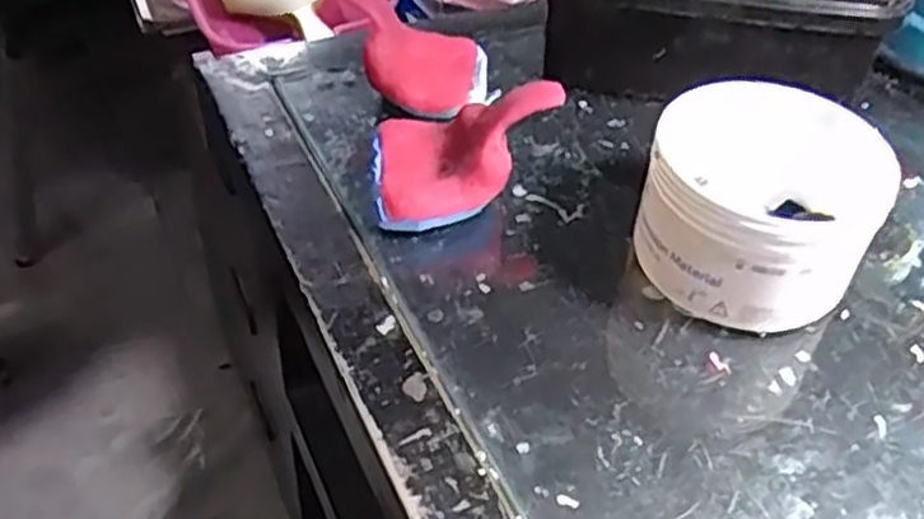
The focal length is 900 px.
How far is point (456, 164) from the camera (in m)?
0.37
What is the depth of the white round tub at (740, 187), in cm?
36.0
